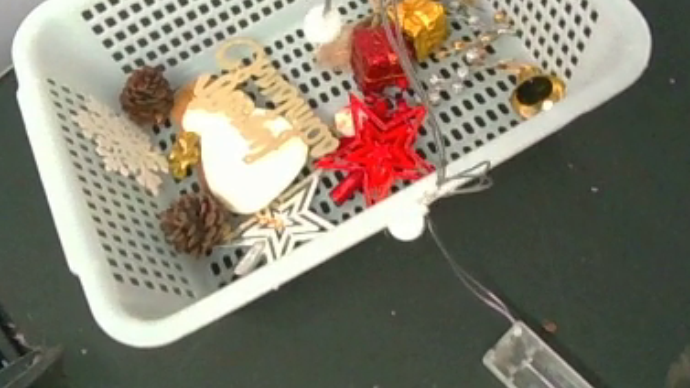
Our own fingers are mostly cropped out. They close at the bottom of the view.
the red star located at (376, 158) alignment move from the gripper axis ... right 0.5 cm, down 15.6 cm
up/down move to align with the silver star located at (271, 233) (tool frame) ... down 20.0 cm
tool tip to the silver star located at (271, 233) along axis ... 33.3 cm
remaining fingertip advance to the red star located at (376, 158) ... 36.0 cm
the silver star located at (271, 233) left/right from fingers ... left 6.5 cm
